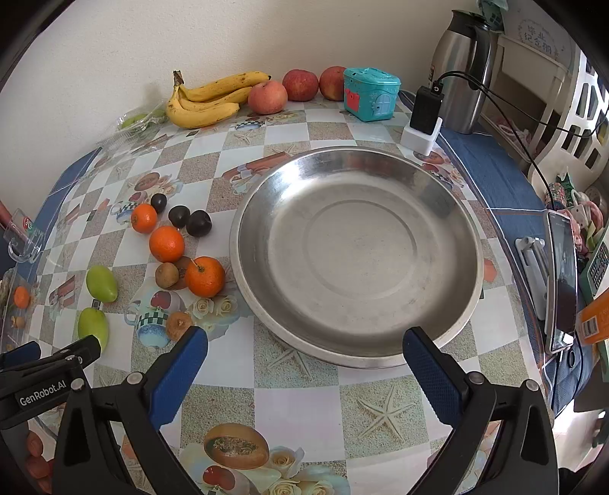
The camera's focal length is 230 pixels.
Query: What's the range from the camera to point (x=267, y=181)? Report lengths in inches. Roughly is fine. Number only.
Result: 9
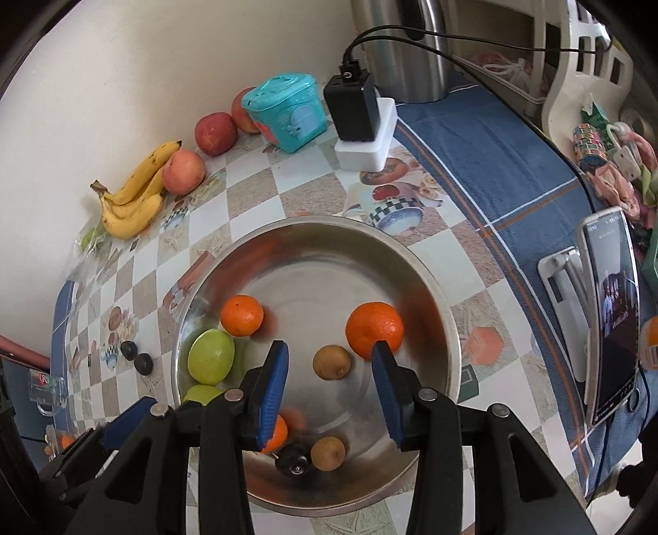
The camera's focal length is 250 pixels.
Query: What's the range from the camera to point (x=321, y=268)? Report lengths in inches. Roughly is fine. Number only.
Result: 8
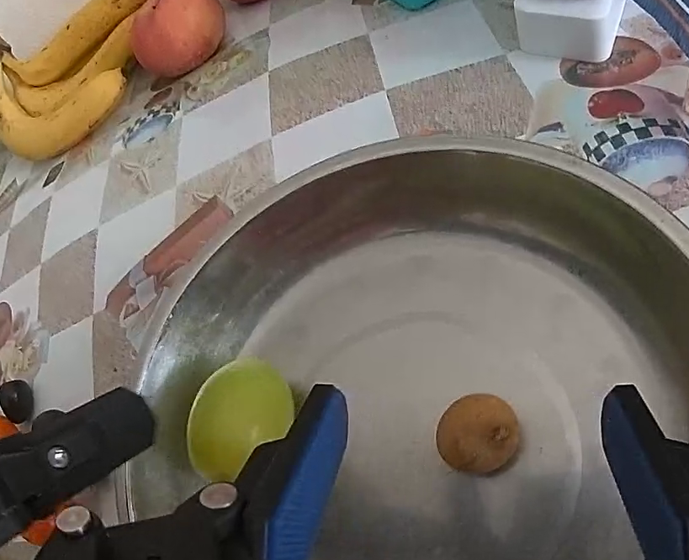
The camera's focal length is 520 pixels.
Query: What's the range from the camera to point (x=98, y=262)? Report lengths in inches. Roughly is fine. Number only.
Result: 12
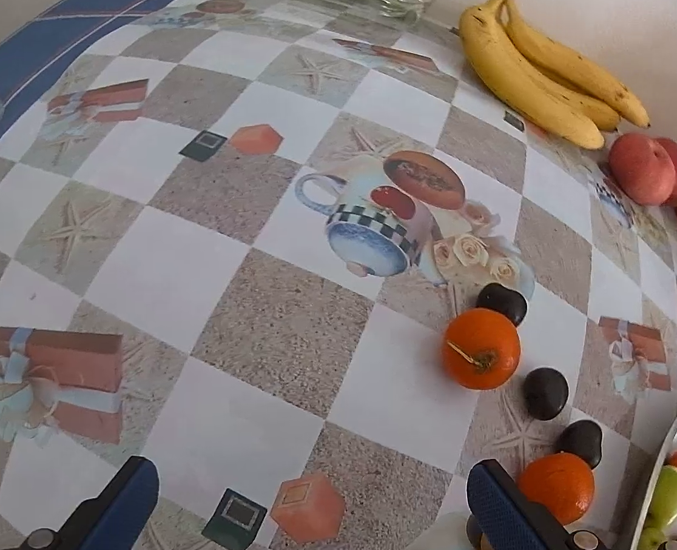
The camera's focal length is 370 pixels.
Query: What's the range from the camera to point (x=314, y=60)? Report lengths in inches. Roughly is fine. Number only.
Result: 10
